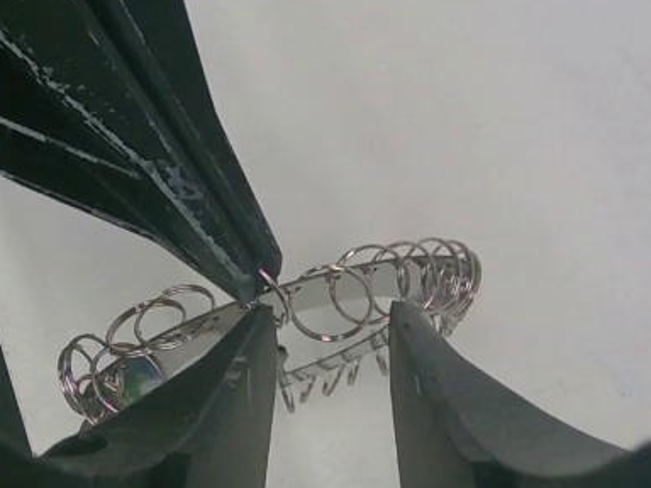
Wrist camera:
I need to know which of pixel (631,422) and pixel (165,149) is farther from the camera. Answer: pixel (631,422)
Where along the depth axis is pixel (556,4), counting from the camera in centimetres? Answer: 47.8
how much farther is pixel (316,378) compared to pixel (138,41)
[centimetres] Answer: 21.9
how far apart pixel (433,171) and pixel (165,149)
[centimetres] Answer: 29.1
Looking at this photo, what's the depth of pixel (433,171) in centimetres? Answer: 40.8
Length of the straight line joining pixel (63,324) and pixel (316,378) in centimetres? Answer: 13.3
